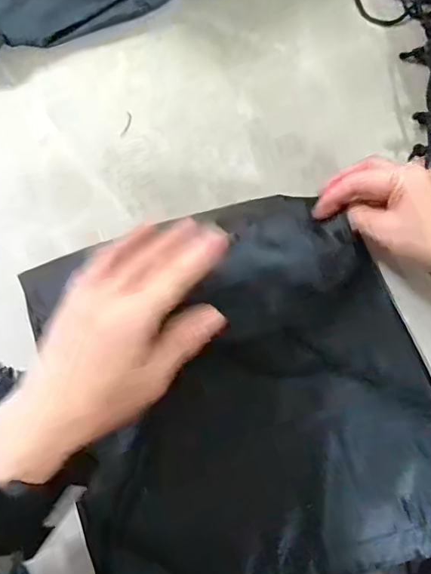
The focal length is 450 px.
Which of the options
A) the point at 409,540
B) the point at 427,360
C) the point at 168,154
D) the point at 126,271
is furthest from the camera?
the point at 168,154

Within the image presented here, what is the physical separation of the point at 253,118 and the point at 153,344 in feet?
0.905

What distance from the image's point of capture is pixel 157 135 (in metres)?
0.428

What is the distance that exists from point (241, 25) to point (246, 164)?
0.165 m

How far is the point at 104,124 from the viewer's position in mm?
429

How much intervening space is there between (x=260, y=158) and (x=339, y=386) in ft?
0.721

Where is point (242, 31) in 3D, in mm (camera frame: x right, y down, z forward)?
(25, -266, 482)

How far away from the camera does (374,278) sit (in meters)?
0.381

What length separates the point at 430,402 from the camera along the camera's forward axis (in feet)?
1.170

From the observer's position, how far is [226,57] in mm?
466

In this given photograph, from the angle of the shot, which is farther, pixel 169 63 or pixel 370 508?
pixel 169 63

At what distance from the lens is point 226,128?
17.32 inches

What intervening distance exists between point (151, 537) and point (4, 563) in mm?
137

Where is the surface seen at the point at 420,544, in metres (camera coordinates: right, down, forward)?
(0.139, 0.179, 0.326)

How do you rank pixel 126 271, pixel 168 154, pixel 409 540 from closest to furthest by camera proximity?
pixel 126 271
pixel 409 540
pixel 168 154

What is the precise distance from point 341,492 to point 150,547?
0.145m

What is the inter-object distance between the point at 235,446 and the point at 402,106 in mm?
367

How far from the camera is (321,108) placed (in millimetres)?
463

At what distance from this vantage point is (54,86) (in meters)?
0.444

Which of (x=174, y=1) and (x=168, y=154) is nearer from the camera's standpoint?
(x=168, y=154)

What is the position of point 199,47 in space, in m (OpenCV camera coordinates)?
(-0.019, -0.243, 0.465)

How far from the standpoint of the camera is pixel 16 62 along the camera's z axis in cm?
45.2

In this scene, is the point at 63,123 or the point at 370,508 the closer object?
the point at 370,508
